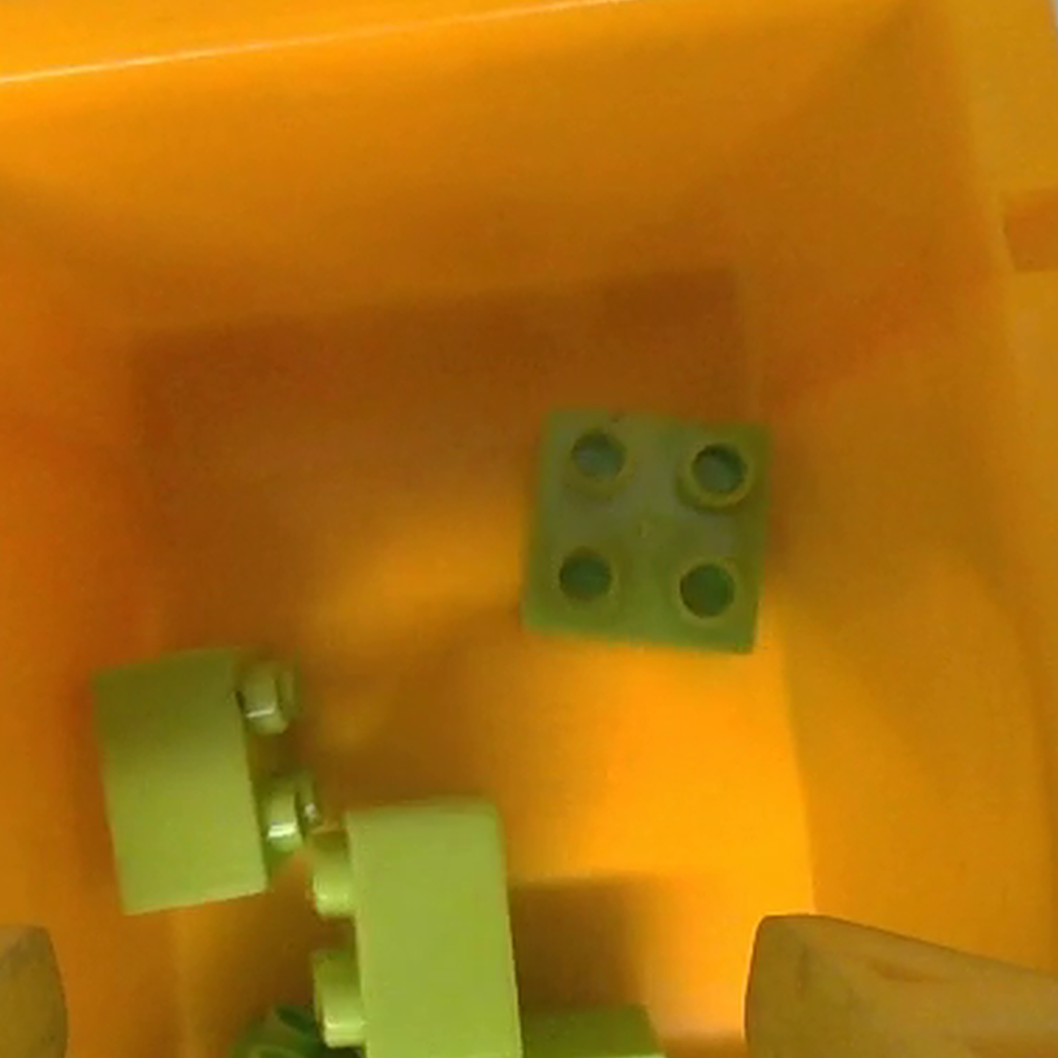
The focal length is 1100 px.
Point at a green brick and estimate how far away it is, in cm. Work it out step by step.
Location: (205, 801)
Edges: (186, 654), (225, 900)
Size in pixels = sqrt((225 - 186)**2 + (900 - 654)**2) = 249 px
Physical size ~ 3.1 cm
Depth = focal length * physical size / size in pixels = 1100 * 3.1 / 249 = 13.7 cm
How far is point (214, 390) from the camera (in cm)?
17.4
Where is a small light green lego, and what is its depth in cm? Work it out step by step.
Location: (653, 502)
Edges: (536, 516), (762, 541)
Size in pixels = sqrt((762 - 536)**2 + (541 - 516)**2) = 227 px
Physical size ~ 3.0 cm
Depth = focal length * physical size / size in pixels = 1100 * 3.0 / 227 = 14.5 cm
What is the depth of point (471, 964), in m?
0.135
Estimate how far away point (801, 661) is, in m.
0.156
